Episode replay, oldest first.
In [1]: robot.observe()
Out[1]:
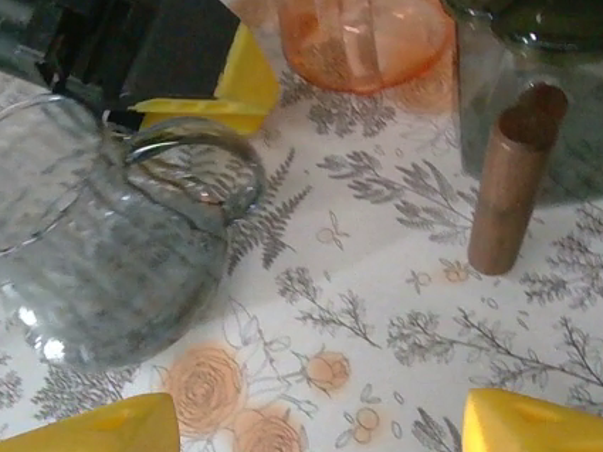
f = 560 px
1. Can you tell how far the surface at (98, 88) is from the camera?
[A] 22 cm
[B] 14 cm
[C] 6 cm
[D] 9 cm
[A] 22 cm
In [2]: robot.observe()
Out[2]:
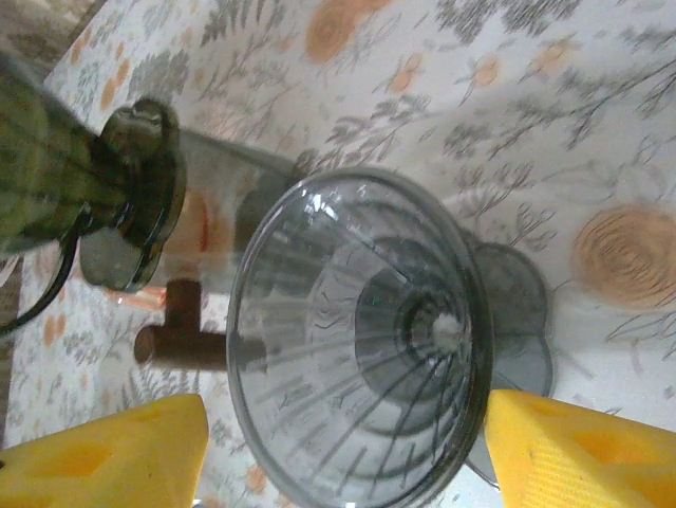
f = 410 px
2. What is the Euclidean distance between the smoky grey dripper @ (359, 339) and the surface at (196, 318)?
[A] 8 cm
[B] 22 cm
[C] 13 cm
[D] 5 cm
[A] 8 cm
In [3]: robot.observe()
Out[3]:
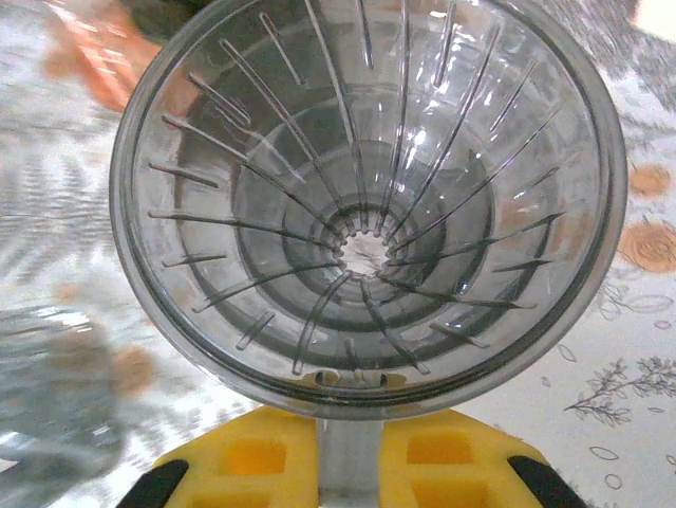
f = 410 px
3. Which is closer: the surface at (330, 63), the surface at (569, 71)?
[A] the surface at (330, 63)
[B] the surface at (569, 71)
[B] the surface at (569, 71)
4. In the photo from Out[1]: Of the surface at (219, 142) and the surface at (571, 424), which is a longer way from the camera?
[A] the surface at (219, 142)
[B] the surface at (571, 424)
[A] the surface at (219, 142)
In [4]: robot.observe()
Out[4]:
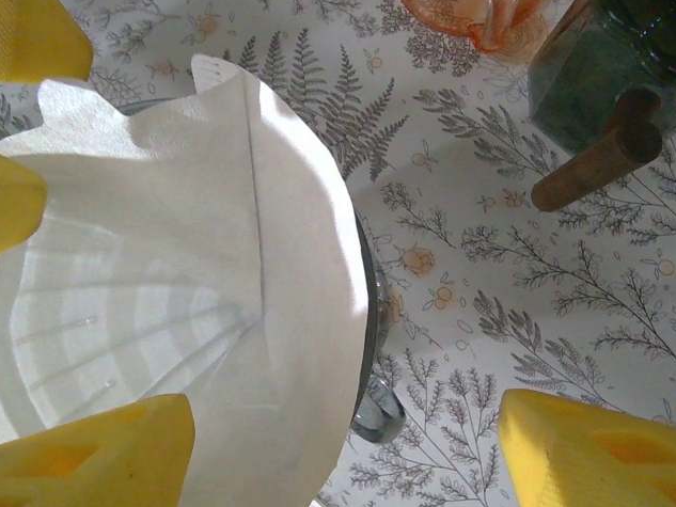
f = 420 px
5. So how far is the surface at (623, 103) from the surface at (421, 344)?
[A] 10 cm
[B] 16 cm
[B] 16 cm
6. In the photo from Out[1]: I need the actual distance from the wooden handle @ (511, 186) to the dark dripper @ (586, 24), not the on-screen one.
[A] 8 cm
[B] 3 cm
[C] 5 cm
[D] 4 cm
[C] 5 cm
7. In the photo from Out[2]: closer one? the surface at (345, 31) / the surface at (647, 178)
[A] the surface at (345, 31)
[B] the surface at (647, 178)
[B] the surface at (647, 178)
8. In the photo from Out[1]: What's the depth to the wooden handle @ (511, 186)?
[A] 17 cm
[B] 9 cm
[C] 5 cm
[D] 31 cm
[A] 17 cm
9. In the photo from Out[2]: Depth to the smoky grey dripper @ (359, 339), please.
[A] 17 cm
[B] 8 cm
[A] 17 cm
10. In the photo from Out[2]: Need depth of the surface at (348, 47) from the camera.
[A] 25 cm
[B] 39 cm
[A] 25 cm
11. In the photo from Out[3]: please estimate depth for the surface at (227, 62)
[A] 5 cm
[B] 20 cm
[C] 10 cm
[C] 10 cm
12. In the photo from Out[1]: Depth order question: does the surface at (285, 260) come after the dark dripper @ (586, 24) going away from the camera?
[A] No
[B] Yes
[B] Yes
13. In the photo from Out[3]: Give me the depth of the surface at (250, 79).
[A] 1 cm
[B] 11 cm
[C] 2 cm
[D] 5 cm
[B] 11 cm
